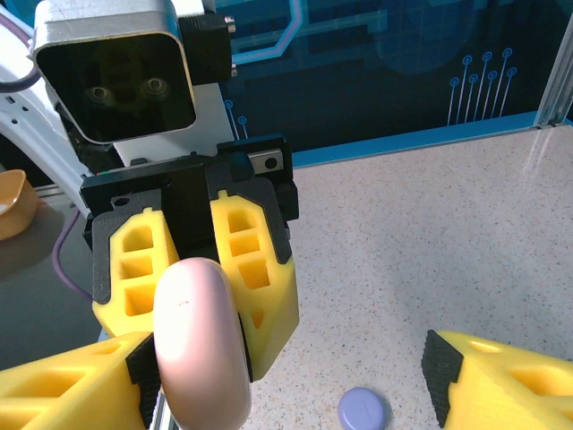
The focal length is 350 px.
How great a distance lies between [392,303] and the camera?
466 millimetres

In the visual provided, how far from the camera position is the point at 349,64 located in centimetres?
65.7

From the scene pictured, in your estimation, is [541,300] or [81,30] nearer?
[81,30]

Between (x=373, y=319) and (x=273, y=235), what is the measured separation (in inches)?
14.46

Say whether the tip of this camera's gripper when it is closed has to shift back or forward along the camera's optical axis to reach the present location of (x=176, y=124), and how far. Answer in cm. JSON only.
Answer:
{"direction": "forward", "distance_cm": 3.6}

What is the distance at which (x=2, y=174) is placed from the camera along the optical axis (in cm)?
74.8

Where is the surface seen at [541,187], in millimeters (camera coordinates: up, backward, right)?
(51, -572, 418)

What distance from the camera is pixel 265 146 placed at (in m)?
0.167

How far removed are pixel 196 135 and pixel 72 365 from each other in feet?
0.371

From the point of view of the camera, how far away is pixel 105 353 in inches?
3.03

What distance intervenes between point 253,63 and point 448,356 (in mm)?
655

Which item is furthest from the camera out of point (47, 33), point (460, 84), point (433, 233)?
point (460, 84)

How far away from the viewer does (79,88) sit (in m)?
0.107

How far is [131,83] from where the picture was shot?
0.365 feet

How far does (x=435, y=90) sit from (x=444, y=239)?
0.344 m

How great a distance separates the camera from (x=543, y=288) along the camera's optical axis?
17.58 inches

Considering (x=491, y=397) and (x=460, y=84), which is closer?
(x=491, y=397)

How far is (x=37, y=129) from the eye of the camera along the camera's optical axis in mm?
379

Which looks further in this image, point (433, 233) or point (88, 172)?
point (433, 233)

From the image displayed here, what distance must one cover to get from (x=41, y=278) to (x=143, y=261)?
620 mm

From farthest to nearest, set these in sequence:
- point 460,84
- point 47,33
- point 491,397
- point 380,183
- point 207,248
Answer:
point 460,84 → point 380,183 → point 207,248 → point 47,33 → point 491,397

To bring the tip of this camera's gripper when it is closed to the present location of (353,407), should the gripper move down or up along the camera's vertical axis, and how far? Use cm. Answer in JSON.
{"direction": "down", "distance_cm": 16.4}

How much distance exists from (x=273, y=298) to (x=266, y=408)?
33.9 cm

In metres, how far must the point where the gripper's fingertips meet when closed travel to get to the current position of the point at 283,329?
0.024

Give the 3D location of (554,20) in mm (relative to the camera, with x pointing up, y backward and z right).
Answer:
(356, -624, 479)

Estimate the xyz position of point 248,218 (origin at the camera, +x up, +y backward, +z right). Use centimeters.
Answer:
(0.0, -13.6, -1.5)

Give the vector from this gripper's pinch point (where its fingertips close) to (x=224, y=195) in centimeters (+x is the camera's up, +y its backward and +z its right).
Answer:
(4.4, -4.6, -2.7)
